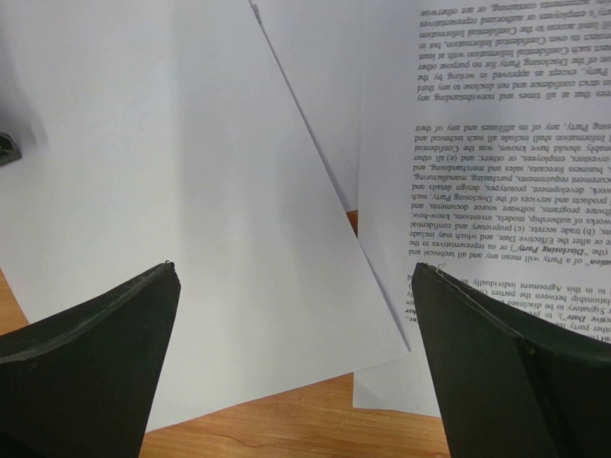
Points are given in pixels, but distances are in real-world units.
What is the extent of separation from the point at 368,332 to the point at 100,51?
199 mm

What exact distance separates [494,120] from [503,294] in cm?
7.8

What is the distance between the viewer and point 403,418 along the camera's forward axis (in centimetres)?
21.3

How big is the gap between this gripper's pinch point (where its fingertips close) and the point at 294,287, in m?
0.06

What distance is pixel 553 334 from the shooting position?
8.4 centimetres

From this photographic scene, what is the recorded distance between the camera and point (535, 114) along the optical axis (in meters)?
0.17

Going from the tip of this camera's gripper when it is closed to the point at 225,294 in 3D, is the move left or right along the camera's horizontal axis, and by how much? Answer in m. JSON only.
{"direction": "left", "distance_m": 0.039}

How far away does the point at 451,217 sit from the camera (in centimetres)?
18.7

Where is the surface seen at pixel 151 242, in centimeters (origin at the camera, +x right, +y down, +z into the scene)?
(-8.5, 0.8, 22.3)

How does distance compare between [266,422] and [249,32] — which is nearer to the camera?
[249,32]

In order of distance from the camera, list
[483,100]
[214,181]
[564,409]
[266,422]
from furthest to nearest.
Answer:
[266,422] > [214,181] > [483,100] > [564,409]

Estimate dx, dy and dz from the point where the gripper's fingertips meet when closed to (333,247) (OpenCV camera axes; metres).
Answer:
(0.018, -0.008, 0.052)

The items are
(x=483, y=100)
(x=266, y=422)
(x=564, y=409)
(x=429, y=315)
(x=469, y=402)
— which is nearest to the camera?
(x=564, y=409)

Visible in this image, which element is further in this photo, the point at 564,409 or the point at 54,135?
the point at 54,135

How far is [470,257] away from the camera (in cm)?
18.9

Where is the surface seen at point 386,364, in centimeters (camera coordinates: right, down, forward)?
(4.1, 6.9, 20.9)

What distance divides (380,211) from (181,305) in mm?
121

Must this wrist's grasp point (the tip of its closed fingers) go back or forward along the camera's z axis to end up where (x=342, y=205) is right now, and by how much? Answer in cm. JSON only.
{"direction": "forward", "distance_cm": 4.7}

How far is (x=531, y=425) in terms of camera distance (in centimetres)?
7.5

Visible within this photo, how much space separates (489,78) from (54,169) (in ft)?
0.75

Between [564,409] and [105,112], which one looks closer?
[564,409]

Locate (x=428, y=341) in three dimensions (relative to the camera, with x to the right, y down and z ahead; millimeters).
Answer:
(40, 36, 133)

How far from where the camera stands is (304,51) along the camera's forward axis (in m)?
0.19

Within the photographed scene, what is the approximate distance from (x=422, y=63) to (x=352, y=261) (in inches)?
3.71

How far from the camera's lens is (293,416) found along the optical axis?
227 millimetres

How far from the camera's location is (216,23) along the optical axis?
7.54 inches

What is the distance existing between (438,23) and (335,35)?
43 mm
